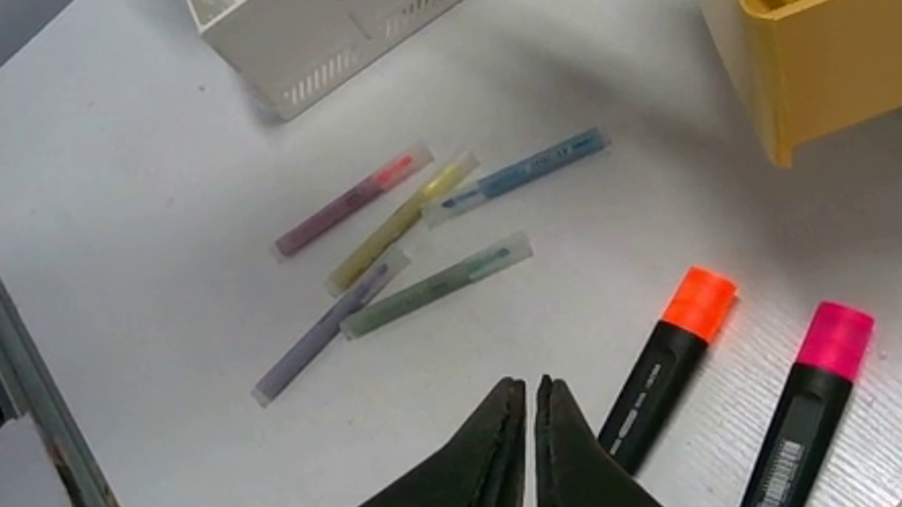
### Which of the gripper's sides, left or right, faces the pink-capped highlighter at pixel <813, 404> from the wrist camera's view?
right

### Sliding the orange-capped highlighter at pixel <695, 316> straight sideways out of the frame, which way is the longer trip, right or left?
left

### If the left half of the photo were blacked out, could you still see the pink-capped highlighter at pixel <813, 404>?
yes

